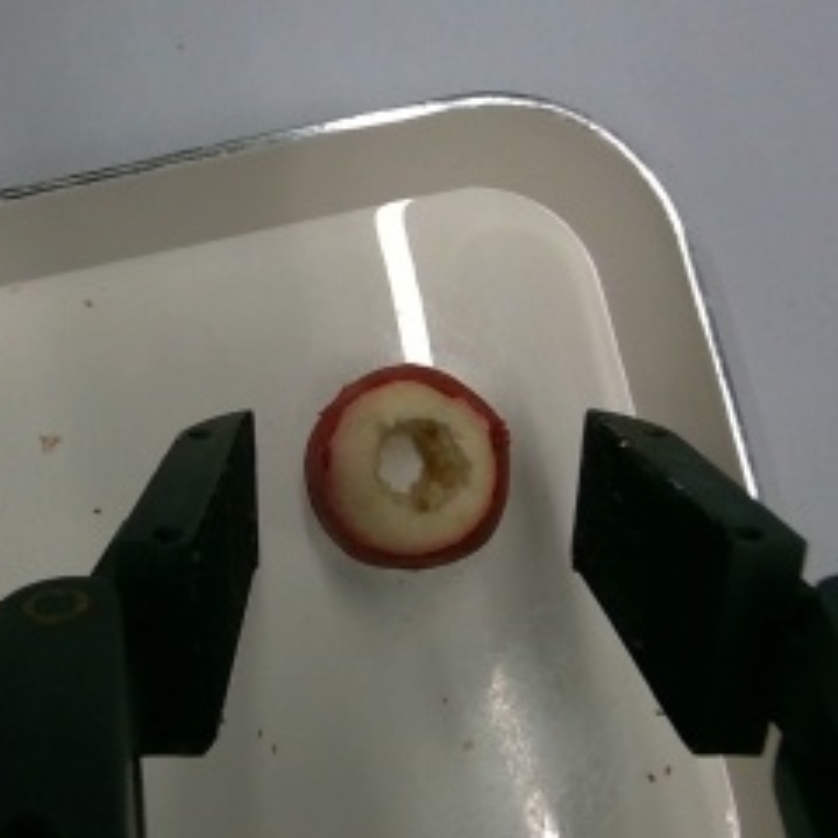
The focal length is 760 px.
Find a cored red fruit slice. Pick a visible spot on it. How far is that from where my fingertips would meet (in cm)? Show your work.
Where the fingertips would meet: pixel (411, 462), depth ~ 11.2 cm
Cored red fruit slice: pixel (382, 490), depth ~ 10.8 cm
Forward = object depth - fingertip depth = 10.8 - 11.2 = -0.4 cm
Right of the fingertips ~ -0.4 cm
Down from the fingertips ~ 0.4 cm
Total distance = sqrt(forward**2 + right**2 + down**2) = sqrt((-0.4)**2 + (-0.4)**2 + 0.4**2) = 0.7 cm
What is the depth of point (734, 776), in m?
0.122
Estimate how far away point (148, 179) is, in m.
0.118
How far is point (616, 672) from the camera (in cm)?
12.5
